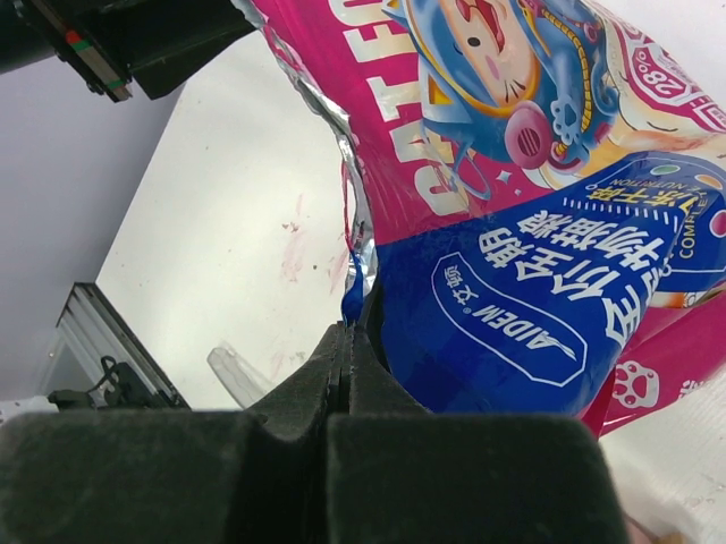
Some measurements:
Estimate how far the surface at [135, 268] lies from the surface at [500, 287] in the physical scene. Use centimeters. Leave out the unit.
63.4
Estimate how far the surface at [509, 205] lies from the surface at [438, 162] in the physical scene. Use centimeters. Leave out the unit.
5.2
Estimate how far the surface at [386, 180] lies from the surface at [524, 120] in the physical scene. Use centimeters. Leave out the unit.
10.6
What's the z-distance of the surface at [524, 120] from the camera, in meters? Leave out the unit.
0.241
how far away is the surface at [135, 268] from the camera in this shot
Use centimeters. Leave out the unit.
67.8
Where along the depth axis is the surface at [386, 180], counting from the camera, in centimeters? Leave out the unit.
18.4
